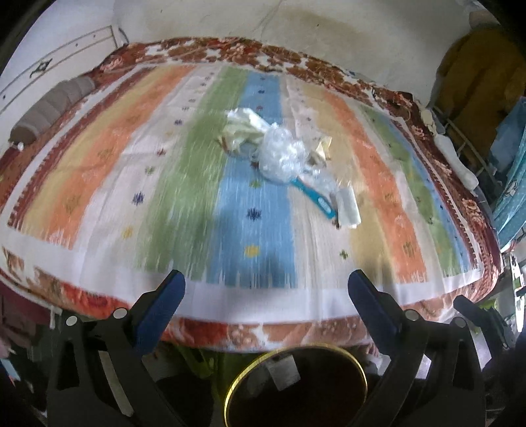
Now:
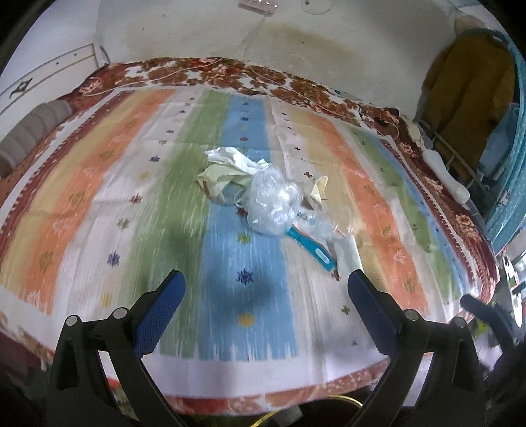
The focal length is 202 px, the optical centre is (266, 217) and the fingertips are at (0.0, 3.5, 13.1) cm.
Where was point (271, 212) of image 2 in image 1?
[279, 160]
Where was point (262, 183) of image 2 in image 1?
[272, 137]
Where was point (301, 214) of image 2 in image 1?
[307, 171]
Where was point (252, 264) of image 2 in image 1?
[261, 205]
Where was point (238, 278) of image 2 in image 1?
[248, 214]
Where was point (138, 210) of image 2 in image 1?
[163, 160]
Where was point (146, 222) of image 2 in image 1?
[170, 169]
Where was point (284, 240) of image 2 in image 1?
[291, 188]
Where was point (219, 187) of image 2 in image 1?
[235, 143]
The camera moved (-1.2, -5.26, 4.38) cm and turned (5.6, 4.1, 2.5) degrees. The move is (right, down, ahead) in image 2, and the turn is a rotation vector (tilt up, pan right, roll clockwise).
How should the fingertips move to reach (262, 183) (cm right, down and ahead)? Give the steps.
Match in image 1: (272, 137)
Lens distortion: too large to triangulate
Estimated depth: about 28.8 cm
Right of the camera = (x - centre x) * depth / focal length = (262 - 266) * 28.8 / 202 = -0.6 cm
Down from the camera = (y - centre y) * depth / focal length = (183 - 217) * 28.8 / 202 = -4.8 cm
From the fingertips = (right, down, depth) - fingertips = (-0.6, -4.8, 28.8) - (0.0, 3.5, 13.1) = (-0.6, -8.3, 15.7) cm
Is that point where the fingertips would close? no
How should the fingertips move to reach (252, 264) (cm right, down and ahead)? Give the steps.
Match in image 1: (261, 205)
Lens distortion: small
Without the rotation = (261, 205) rotated by (-5.6, -4.1, -2.5) degrees = (246, 225)
Disparity in y = 225 - 264 = -39 px
Pixels from centre = 225 - 217 = 8 px
Depth = (focal length * move down - pixels from centre * move ahead) / disparity = (202 * (-5.26) - 8 * 4.38) / (-39) = (-1062.52 - 35.04) / (-39) = -1097.56 / (-39) = 28.1 cm
Right of the camera: about -1.9 cm
Down from the camera: about 6.8 cm
From the fingertips = (right, down, depth) - fingertips = (-1.9, 6.8, 28.1) - (0.0, 3.5, 13.1) = (-1.9, 3.3, 15.0) cm
Is that point where the fingertips would close? no
